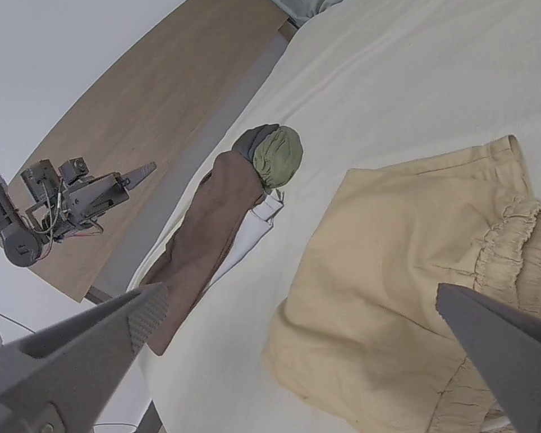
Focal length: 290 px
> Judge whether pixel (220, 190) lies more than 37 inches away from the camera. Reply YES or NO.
NO
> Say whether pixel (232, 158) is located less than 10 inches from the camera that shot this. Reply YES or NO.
NO
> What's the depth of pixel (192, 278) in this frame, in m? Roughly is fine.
0.55 metres
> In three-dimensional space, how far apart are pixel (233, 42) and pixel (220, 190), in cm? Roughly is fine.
84 centimetres
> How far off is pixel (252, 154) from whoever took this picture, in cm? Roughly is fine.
60 centimetres
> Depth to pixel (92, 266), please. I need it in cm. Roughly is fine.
88 centimetres
